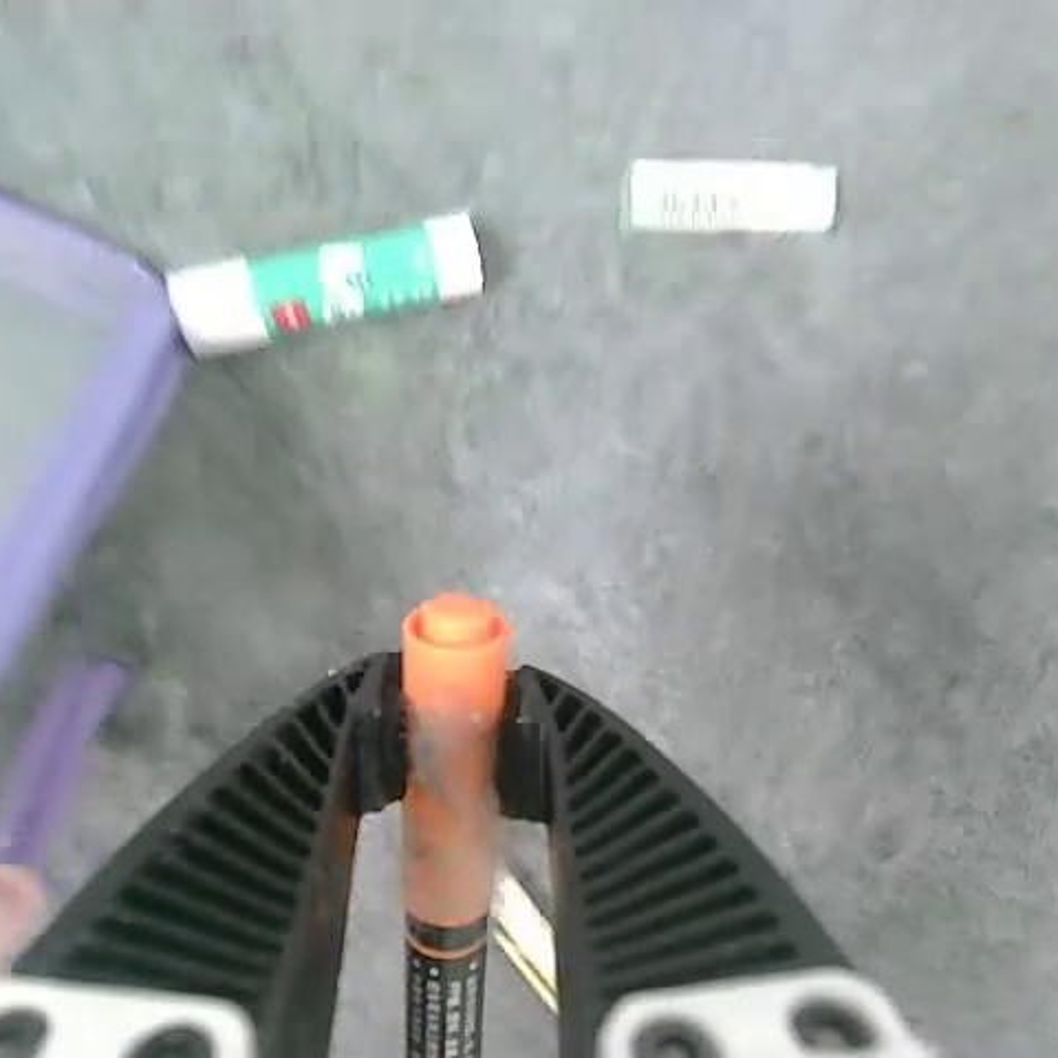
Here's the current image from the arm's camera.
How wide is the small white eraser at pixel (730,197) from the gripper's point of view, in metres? 0.023 m.
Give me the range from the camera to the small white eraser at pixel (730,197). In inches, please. 12.2 in.
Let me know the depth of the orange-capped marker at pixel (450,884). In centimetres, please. 13.5 cm.
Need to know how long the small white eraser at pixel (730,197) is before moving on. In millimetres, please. 69 mm.
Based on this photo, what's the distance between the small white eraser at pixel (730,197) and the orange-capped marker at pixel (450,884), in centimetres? 24.2 cm.
